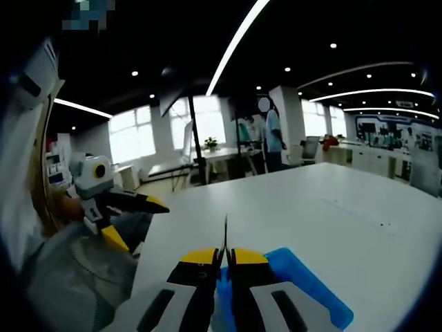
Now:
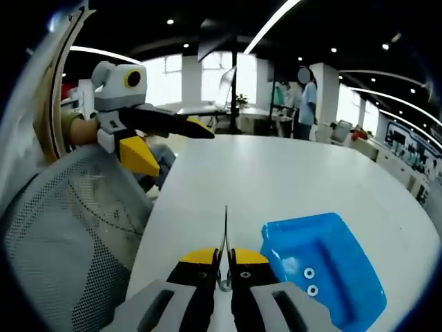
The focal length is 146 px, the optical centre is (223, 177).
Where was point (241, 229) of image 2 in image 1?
hidden
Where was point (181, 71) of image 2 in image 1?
[151, 122]
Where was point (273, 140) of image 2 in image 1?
[243, 180]
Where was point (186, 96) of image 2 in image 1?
[158, 147]
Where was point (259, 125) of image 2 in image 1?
[231, 164]
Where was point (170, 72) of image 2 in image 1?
[140, 124]
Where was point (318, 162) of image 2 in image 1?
[283, 192]
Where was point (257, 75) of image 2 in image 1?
[222, 115]
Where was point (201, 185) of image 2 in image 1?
[174, 241]
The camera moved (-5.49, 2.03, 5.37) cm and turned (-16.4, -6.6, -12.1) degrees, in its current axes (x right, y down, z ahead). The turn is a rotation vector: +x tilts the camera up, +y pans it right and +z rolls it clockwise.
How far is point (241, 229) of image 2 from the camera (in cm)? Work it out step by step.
In image 1: hidden, so can't triangulate
Depth: about 20.9 cm
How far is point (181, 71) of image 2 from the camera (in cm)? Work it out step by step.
In image 1: (151, 122)
Lens distortion: too large to triangulate
Depth: about 323.4 cm
